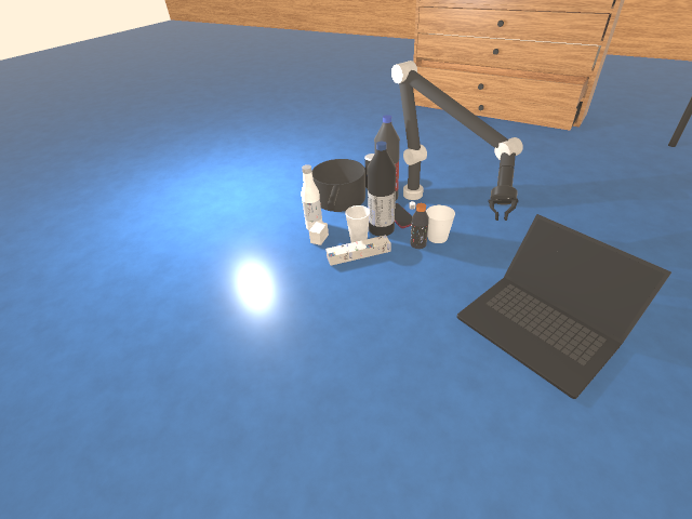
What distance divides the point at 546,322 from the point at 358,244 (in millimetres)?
569

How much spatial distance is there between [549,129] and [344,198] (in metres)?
1.160

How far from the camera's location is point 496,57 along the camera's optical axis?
75.81 inches

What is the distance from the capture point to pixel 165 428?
0.867 metres

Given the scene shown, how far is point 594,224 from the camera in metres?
1.325

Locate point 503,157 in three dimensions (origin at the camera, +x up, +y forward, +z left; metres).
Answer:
(0.319, 1.243, -0.491)

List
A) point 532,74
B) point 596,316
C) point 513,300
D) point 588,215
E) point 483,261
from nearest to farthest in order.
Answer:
point 596,316
point 513,300
point 483,261
point 588,215
point 532,74

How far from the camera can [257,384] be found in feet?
3.077

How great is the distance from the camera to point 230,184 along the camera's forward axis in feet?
5.520

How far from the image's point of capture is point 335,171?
5.177 feet

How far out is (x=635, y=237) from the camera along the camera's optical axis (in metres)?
1.262

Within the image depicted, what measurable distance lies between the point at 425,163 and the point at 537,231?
0.747 meters

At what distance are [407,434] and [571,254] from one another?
616 millimetres

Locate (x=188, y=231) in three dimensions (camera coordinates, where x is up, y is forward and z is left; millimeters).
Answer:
(99, 1433, 566)

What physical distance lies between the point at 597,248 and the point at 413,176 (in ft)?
2.172

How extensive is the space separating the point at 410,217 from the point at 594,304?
0.625m

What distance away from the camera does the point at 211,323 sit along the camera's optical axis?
1.091m

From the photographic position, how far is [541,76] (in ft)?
6.230

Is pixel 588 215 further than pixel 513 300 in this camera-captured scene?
Yes

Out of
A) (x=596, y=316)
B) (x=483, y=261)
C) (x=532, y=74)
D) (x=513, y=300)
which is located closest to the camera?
(x=596, y=316)

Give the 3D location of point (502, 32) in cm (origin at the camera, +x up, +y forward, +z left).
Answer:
(105.4, 185.4, -72.7)

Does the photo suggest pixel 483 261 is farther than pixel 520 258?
Yes

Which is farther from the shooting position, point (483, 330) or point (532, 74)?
point (532, 74)
